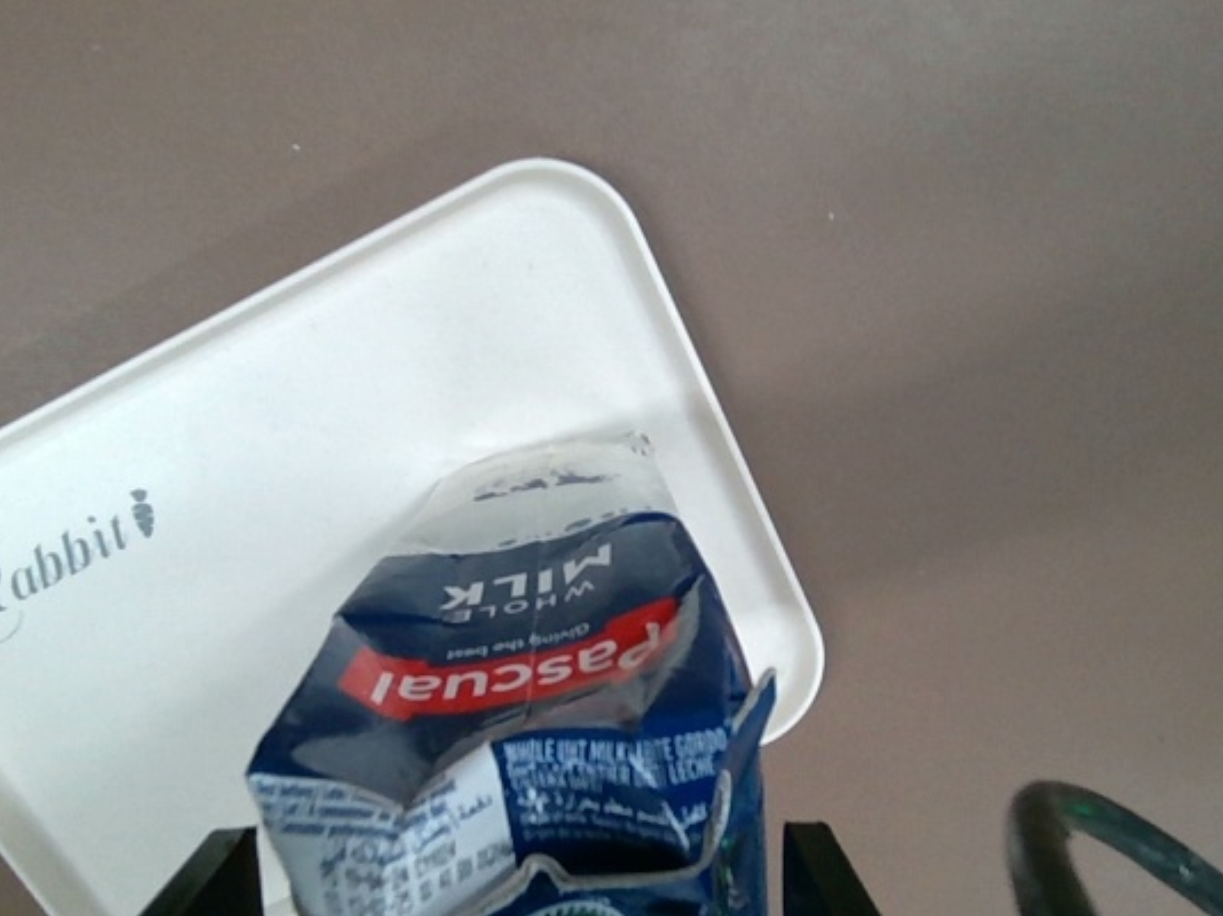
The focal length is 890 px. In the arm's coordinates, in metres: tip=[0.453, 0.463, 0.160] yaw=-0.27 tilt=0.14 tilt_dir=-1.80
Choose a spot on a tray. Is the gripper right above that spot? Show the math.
Tray: pixel (88, 603)
Spot straight below the gripper: (542, 576)
Offset right in the picture ≈ -0.158 m
Offset up in the picture ≈ -0.004 m
Picture right, in the arm's axes = (cos(yaw), sin(yaw)) = (cos(-0.27), sin(-0.27)) = (0.964, -0.267)
Picture up, in the arm's axes = (-sin(yaw), cos(yaw)) = (0.267, 0.964)
Move = offset right · picture right + offset up · picture up = -0.158 · (0.964, -0.267) + (-0.004) · (0.267, 0.964) = (-0.153, 0.038) m
New position = tip + move = (0.453, 0.463) + (-0.153, 0.038) = (0.300, 0.501) m
Distance to move = √((-0.153)² + 0.038²) = 0.158 m
Lined up (within 0.02 m)? 0.158 ≥ 0.02, so no
